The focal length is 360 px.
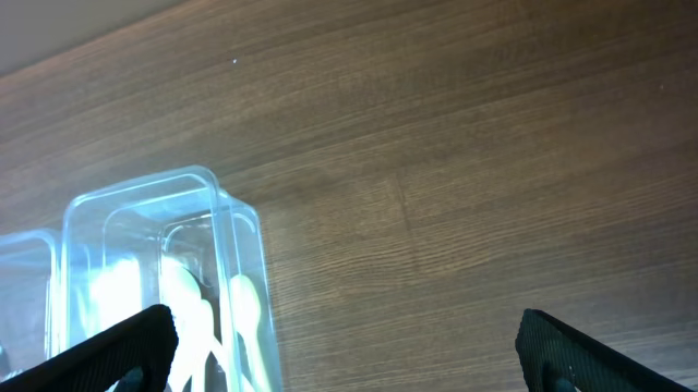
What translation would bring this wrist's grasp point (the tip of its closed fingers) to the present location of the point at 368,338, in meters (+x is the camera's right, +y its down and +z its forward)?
(0.020, 0.091, 0.215)

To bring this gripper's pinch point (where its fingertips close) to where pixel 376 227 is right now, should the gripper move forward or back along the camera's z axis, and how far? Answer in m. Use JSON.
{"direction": "forward", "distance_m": 0.234}

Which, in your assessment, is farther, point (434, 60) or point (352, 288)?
point (434, 60)

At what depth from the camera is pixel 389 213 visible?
33.0 cm

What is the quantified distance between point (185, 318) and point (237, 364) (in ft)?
0.225

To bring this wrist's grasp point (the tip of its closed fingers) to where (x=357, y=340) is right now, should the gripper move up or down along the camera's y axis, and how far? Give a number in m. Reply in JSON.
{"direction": "down", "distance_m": 0.094}

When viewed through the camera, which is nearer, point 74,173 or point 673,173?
point 673,173

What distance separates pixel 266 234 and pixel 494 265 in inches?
8.31

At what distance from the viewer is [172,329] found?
96mm

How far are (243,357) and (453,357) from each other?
18.6 cm

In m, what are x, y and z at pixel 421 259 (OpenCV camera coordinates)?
(0.068, 0.058, 0.316)

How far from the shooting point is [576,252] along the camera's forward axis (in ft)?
0.971

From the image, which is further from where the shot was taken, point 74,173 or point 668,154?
point 74,173

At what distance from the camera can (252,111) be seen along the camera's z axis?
37.7cm

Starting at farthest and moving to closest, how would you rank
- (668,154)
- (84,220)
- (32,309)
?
(32,309), (668,154), (84,220)

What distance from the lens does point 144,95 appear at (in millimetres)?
406

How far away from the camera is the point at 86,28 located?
1.393ft

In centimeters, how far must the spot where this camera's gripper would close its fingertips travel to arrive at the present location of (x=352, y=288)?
23.2

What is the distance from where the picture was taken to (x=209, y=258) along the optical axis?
35.0cm

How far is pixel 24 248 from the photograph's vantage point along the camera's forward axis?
0.374 meters

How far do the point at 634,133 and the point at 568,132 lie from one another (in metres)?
0.053

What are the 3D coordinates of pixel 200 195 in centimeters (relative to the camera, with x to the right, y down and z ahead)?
(-14.2, 0.1, 34.5)

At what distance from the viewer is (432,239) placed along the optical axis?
318 mm

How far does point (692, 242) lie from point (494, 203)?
153 mm

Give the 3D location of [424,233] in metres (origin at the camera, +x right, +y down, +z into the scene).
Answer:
(0.071, 0.035, 0.320)

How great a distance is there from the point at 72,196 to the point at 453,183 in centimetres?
41.3

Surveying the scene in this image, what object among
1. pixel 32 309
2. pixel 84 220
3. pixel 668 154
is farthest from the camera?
pixel 32 309
